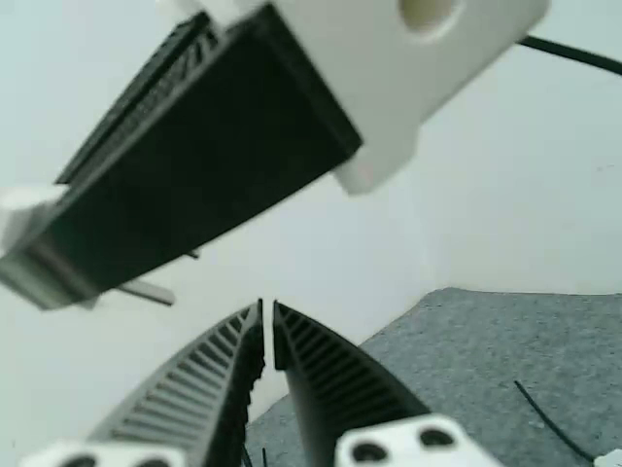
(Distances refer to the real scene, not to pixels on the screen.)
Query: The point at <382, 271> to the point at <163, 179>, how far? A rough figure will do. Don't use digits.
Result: Seven hundred thirty-one millimetres
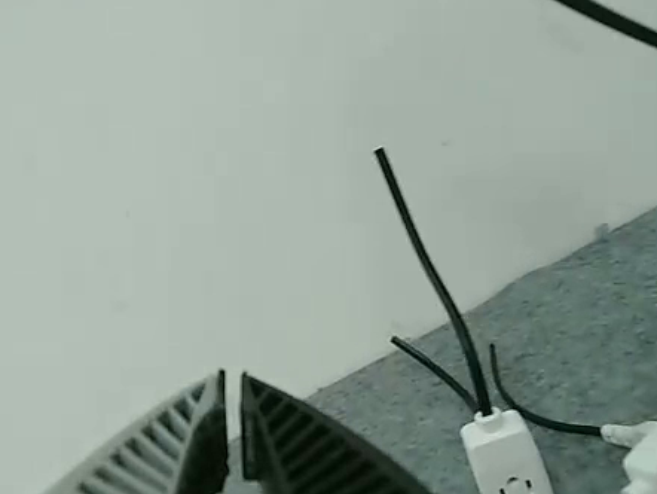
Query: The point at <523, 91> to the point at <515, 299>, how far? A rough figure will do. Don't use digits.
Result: One hundred sixty-one millimetres
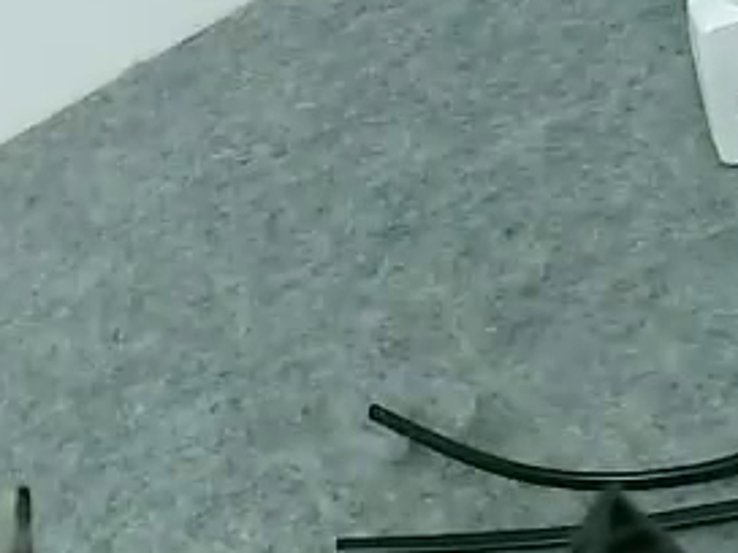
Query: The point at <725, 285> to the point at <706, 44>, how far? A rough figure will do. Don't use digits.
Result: Sixty-two millimetres
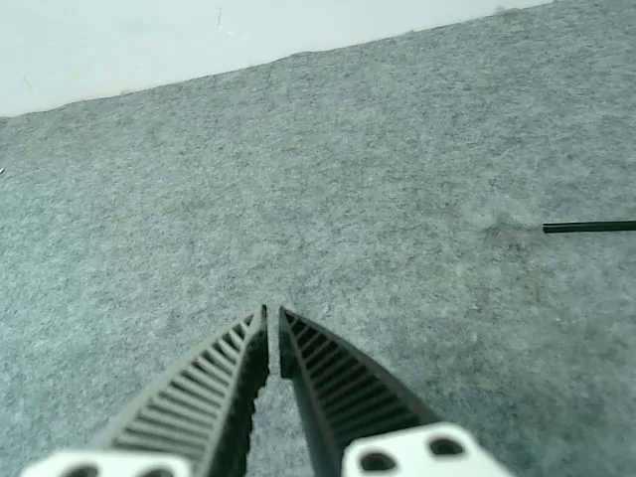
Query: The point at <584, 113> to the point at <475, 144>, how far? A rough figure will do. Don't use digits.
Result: Seventy-three millimetres
